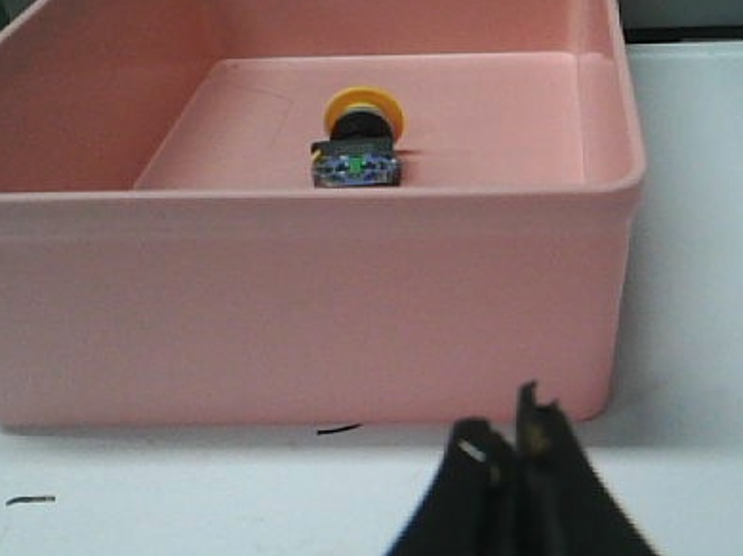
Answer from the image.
What distance is the pink plastic bin at pixel x=122, y=252 from the robot's fingertips (inches)? Return JSON. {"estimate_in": 7.7}
